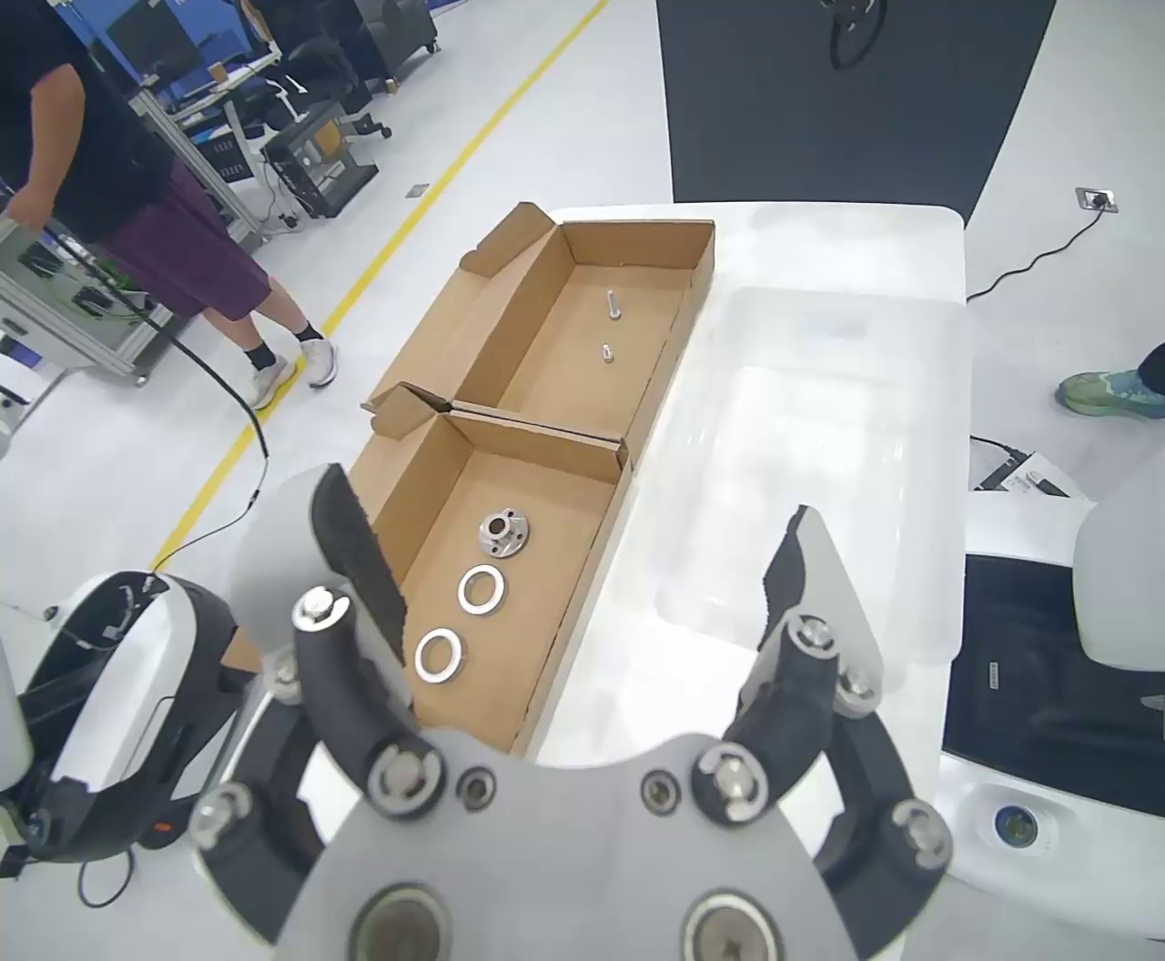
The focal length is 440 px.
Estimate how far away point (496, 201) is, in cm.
215.8
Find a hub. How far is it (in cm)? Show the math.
Position in the image: (501, 531)
Edges: (480, 546), (528, 522)
Size in the image = √((528 − 480)² + (546 − 522)²) = 54 px
Real size ≈ 5.6 cm
Depth = focal length × real size ÷ size in the image = 440 × 5.6 ÷ 54 = 45.6 cm
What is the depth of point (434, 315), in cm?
73.0
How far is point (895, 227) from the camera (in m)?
0.52
